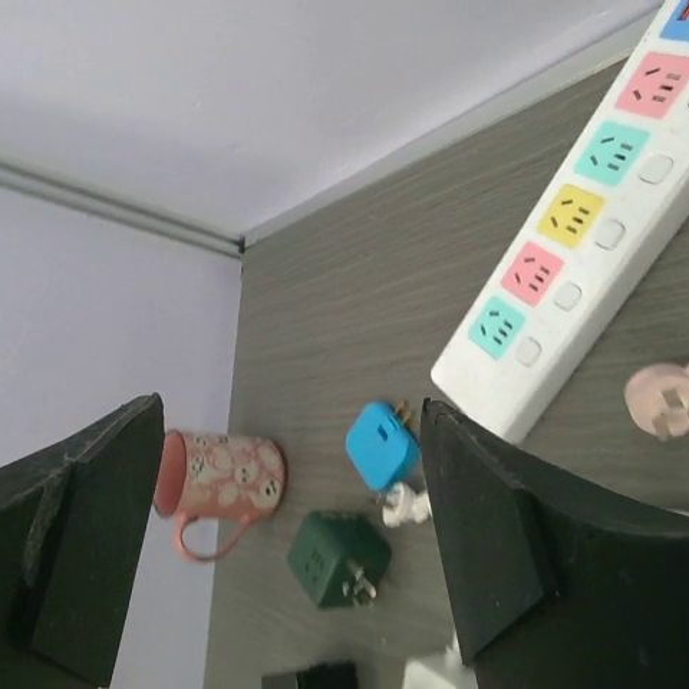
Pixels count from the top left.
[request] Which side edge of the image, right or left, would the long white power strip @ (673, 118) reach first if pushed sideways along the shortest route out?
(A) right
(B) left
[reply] (A) right
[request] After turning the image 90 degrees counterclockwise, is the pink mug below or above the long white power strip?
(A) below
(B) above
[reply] (A) below
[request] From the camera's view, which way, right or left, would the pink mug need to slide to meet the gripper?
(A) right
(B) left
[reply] (A) right
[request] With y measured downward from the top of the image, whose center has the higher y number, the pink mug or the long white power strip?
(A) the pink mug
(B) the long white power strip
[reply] (A) the pink mug
